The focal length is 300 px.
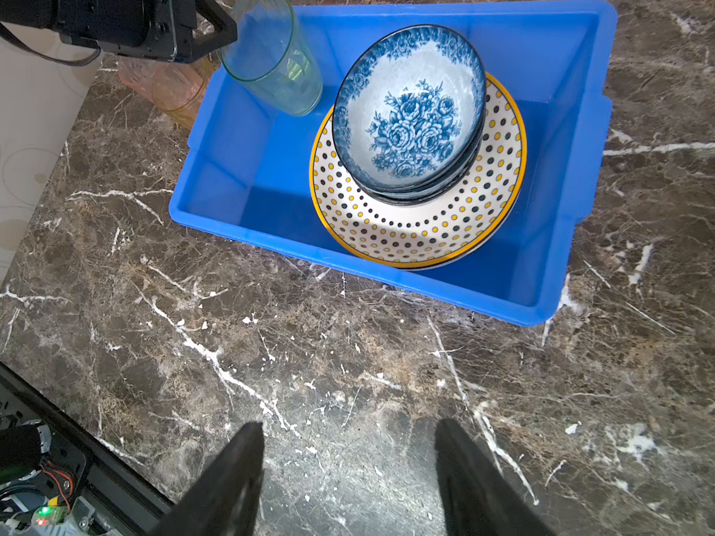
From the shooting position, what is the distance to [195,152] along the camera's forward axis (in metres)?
0.316

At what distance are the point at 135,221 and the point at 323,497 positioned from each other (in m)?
0.449

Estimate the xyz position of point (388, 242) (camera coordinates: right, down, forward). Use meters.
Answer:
(0.031, -0.024, 0.304)

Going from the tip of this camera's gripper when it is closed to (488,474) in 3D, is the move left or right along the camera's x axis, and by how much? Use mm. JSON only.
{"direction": "right", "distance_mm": 34}

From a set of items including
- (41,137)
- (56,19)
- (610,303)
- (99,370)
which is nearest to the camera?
(56,19)

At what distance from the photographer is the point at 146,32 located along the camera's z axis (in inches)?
8.68

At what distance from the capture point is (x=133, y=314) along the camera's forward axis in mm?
424

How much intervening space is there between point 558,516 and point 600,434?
0.075 m

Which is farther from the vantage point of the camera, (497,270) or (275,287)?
(275,287)

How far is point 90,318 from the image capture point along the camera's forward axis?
0.446 m

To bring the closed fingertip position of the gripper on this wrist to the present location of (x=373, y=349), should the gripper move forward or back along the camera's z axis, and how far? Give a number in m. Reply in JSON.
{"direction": "forward", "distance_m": 0.233}

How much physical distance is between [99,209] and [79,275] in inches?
4.09

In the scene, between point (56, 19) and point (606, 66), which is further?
point (606, 66)

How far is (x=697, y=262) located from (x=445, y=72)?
0.883 ft

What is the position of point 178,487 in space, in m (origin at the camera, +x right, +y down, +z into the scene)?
(-0.216, 0.248, 0.357)

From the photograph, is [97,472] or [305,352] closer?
[305,352]

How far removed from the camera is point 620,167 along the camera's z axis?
0.298 meters

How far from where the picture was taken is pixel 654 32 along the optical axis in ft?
1.024

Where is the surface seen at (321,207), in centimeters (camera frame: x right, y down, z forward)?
(-3.7, -5.8, 30.7)

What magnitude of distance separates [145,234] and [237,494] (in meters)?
0.483

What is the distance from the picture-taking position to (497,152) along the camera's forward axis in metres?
0.288

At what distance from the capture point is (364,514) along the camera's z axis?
30.0cm

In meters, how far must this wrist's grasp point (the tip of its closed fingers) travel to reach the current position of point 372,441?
0.246

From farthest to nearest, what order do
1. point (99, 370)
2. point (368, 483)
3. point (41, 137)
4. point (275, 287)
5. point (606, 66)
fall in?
1. point (41, 137)
2. point (99, 370)
3. point (275, 287)
4. point (368, 483)
5. point (606, 66)

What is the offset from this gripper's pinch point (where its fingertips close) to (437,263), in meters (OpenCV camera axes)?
(0.073, -0.053, 0.171)

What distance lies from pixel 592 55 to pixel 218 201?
374mm

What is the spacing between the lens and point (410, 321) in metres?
0.323
